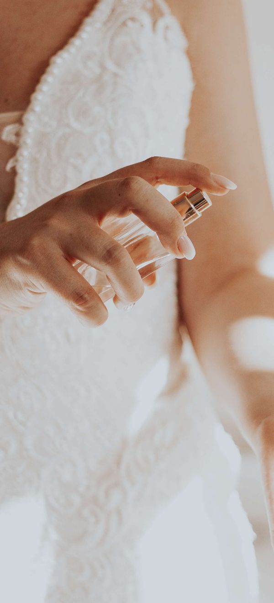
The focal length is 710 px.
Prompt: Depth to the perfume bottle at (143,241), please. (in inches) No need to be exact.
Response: 16

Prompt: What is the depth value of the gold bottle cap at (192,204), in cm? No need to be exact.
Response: 38

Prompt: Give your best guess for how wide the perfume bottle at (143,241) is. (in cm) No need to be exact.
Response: 4

